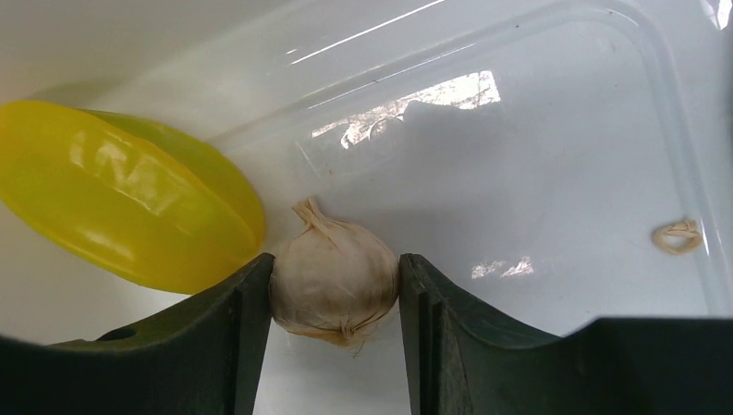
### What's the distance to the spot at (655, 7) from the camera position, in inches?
I'd estimate 5.4in.

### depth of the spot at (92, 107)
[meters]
0.167m.

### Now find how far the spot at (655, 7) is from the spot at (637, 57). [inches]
They're about 0.6in apart.

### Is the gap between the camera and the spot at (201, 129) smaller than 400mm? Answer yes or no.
yes

